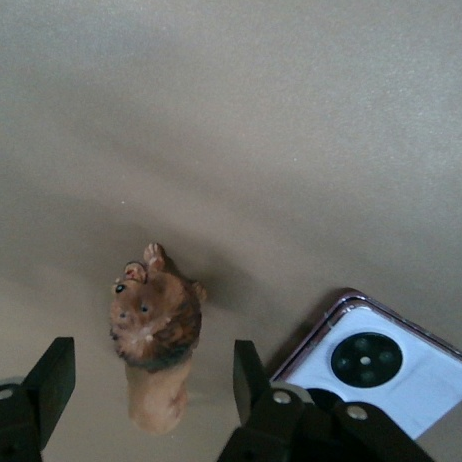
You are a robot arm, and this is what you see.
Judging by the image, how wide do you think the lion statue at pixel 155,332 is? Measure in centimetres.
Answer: 3.1 cm
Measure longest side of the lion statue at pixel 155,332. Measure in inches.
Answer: 3.1 in
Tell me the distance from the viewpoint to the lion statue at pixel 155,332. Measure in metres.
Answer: 0.124 m
